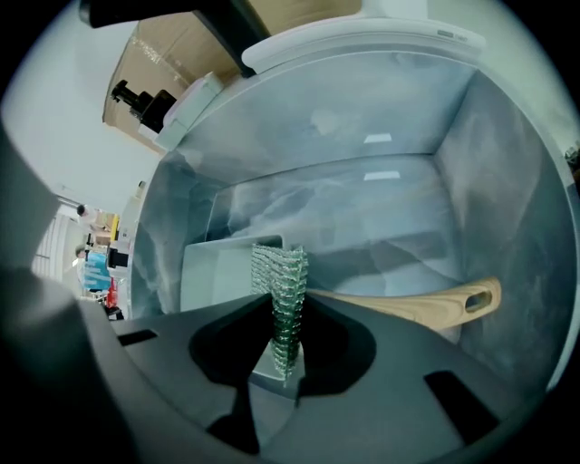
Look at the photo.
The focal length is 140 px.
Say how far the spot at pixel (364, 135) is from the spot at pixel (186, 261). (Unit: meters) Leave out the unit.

0.325

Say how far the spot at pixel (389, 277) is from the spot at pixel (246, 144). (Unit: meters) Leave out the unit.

0.230

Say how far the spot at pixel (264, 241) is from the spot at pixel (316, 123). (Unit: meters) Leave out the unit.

0.147

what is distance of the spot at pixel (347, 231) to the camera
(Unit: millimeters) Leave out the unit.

156

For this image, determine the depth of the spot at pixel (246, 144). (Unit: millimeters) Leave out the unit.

155

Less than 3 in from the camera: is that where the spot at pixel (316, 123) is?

Nope.

